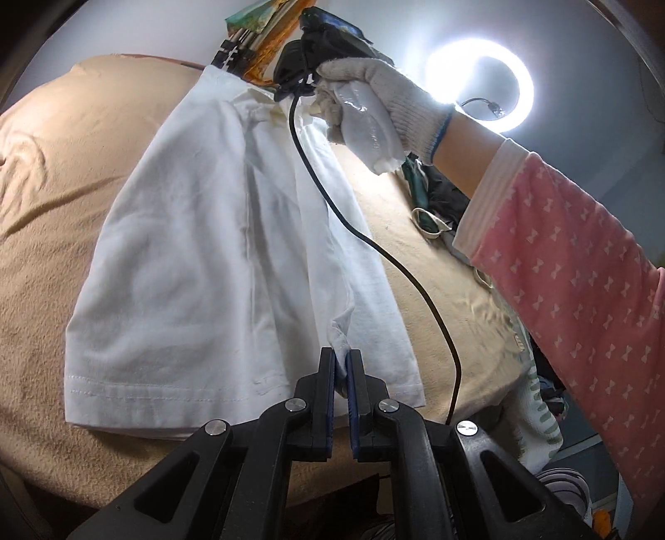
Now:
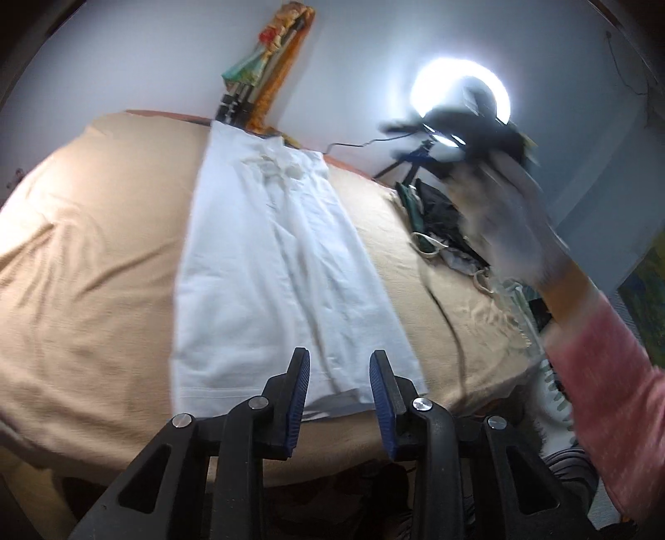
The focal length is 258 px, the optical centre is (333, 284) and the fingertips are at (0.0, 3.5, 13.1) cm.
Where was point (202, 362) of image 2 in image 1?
[103, 339]
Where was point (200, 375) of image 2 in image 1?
[97, 360]
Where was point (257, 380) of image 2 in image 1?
[179, 375]
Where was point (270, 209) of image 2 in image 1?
[250, 152]
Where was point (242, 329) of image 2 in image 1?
[172, 295]
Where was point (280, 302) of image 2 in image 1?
[235, 261]
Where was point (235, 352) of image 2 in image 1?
[155, 329]
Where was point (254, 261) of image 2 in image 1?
[211, 204]
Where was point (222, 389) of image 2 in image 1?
[127, 384]
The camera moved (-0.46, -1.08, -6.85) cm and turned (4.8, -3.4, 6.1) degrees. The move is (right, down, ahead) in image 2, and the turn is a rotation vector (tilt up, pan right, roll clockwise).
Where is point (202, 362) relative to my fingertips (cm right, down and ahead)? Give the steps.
In image 1: (103, 339)
Lens distortion: too large to triangulate
Depth by eye ≈ 14.5 cm
Right of the camera ≈ -8.4 cm
Down from the camera ≈ 5.0 cm
From the fingertips = (right, down, depth) − fingertips = (-8.4, 5.0, 14.5) − (0.0, 3.5, 13.1) = (-8.4, 1.5, 1.4) cm
Between the fingers? no
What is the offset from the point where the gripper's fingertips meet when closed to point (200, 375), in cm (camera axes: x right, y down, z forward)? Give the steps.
In image 1: (97, 360)
Lens distortion: too large to triangulate
Depth by eye ≈ 13.8 cm
Right of the camera ≈ -8.3 cm
Down from the camera ≈ 5.7 cm
From the fingertips = (right, down, depth) − fingertips = (-8.3, 5.7, 13.8) − (0.0, 3.5, 13.1) = (-8.3, 2.2, 0.7) cm
Between the fingers? no
